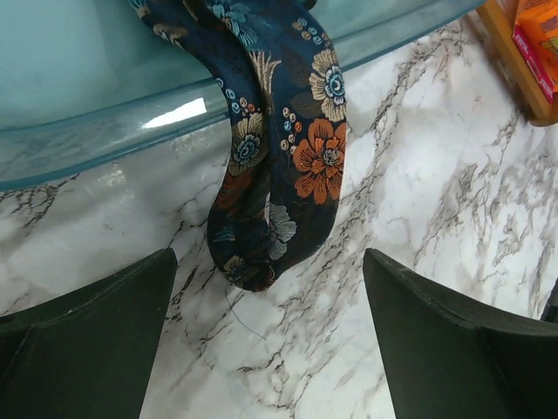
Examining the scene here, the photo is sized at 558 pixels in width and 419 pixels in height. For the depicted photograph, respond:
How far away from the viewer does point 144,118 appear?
8.7 cm

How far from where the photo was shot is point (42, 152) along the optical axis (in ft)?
0.241

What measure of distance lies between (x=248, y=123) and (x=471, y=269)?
29.2cm

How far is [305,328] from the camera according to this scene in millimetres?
205

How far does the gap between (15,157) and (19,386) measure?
0.148 ft

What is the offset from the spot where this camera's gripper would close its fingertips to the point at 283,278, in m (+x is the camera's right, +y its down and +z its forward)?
(0.008, 0.019, 0.050)

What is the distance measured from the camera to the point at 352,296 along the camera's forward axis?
22.8cm

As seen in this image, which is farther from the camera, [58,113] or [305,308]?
[305,308]

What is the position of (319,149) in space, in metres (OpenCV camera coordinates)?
(0.013, -0.021, 0.113)

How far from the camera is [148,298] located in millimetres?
121

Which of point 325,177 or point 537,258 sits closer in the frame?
point 325,177

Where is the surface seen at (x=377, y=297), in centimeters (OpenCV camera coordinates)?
(3.6, 3.1, 12.8)

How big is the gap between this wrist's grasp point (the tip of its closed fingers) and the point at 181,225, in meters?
0.048

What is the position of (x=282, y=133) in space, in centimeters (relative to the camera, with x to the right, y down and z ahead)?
(0.0, -2.4, 10.3)

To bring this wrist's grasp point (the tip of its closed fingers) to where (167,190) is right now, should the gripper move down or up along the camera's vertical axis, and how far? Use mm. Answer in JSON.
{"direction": "up", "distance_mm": 30}

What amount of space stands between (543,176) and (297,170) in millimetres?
441

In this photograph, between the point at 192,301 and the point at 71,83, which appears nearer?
the point at 71,83

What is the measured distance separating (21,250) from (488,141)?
388 mm

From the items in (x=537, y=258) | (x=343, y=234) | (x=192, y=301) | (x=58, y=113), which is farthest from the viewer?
(x=537, y=258)

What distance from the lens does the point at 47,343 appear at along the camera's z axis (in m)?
0.070

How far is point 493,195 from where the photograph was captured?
13.49 inches

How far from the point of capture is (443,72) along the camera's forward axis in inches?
12.02

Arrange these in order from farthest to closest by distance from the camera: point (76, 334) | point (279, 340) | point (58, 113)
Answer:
1. point (279, 340)
2. point (58, 113)
3. point (76, 334)

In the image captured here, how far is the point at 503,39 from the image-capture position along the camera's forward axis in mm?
324

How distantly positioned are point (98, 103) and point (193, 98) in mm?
79

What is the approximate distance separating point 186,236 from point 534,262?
0.404m

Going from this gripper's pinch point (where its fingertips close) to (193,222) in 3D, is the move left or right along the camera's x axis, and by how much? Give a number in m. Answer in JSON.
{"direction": "left", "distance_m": 0.037}
